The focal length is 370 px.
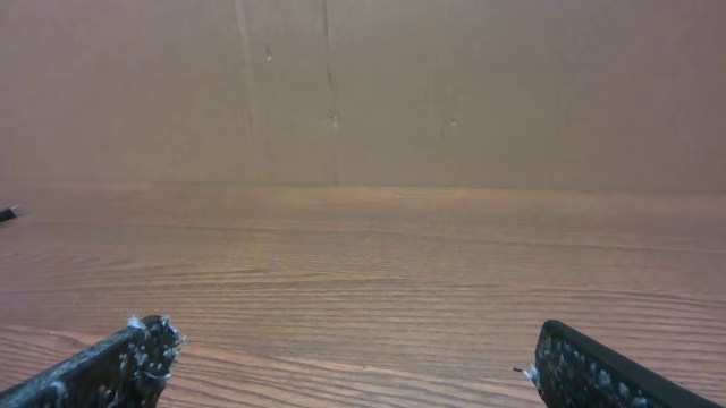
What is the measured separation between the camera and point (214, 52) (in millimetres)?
599

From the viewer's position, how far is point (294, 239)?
49.3 centimetres

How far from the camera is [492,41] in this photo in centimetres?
52.0

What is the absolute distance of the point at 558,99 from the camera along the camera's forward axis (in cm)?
53.5

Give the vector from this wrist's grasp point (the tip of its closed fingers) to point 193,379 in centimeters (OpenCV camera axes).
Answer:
(-13.7, 11.1, 20.7)

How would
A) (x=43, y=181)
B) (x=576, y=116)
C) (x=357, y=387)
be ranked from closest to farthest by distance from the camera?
(x=357, y=387) < (x=576, y=116) < (x=43, y=181)

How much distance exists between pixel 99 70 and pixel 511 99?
70.2cm

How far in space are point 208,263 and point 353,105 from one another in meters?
0.32

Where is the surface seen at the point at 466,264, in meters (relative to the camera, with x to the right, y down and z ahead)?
(0.122, 0.071, 0.419)

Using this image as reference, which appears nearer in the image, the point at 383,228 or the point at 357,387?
the point at 357,387

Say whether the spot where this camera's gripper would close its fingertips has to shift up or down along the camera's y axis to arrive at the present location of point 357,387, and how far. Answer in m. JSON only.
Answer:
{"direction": "down", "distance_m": 0.110}

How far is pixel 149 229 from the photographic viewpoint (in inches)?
21.49

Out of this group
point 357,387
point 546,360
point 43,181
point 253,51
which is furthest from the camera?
point 43,181

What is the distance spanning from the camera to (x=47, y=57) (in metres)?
0.66

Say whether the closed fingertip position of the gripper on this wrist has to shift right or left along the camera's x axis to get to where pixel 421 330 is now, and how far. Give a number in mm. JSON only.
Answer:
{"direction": "right", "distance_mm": 56}

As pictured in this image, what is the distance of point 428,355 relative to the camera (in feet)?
1.01

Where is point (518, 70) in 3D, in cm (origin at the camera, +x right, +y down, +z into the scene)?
(23.1, -19.1, 53.0)

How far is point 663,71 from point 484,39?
0.24m

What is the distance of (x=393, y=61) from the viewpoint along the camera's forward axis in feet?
1.82

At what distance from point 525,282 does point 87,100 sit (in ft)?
2.59

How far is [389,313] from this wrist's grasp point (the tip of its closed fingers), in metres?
0.27

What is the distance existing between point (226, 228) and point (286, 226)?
89mm

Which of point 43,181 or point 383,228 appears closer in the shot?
point 383,228

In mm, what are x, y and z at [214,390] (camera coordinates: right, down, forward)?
(-116, 150, 292)

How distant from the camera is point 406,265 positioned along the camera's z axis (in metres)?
0.42

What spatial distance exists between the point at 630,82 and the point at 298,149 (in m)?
0.51

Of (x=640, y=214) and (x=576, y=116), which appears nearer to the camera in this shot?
(x=640, y=214)
